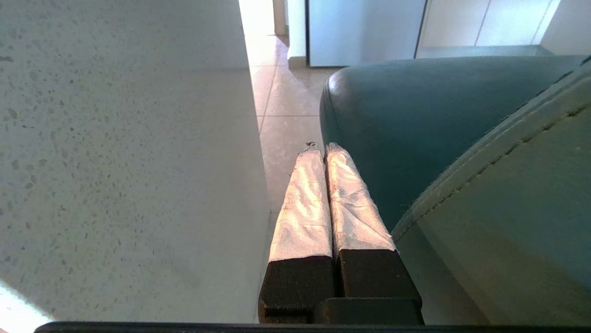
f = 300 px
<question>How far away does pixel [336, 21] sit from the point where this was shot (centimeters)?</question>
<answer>166.2 centimeters</answer>
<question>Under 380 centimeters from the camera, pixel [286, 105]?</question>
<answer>yes</answer>
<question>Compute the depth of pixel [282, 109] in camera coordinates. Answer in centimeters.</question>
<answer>154.3 centimeters</answer>
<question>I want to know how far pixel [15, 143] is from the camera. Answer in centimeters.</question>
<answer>18.6 centimeters</answer>
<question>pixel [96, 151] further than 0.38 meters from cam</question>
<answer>no</answer>
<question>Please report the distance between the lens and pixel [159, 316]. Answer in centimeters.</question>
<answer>37.5 centimeters</answer>
